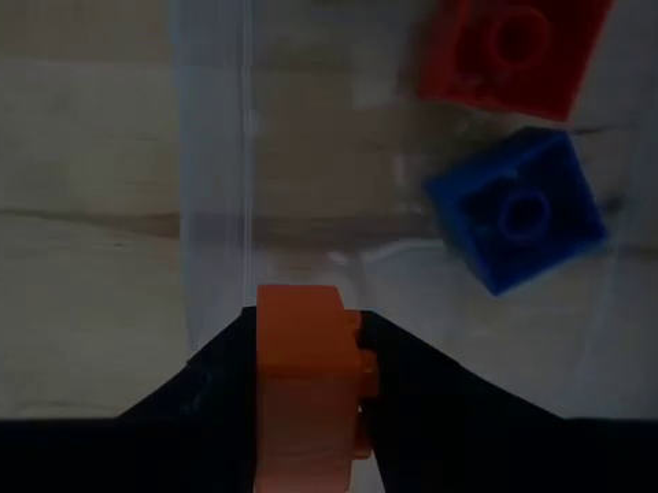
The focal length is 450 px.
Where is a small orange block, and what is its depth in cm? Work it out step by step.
Location: (307, 384)
Opposite edges: (257, 388), (377, 390)
Size in pixels = sqrt((377 - 257)^2 + (390 - 388)^2) = 120 px
Actual size ≈ 2.2 cm
Distance = focal length * actual size / size in pixels = 450 * 2.2 / 120 = 8.3 cm
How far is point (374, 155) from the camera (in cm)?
13.6
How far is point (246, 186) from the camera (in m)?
0.141
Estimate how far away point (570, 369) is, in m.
0.158
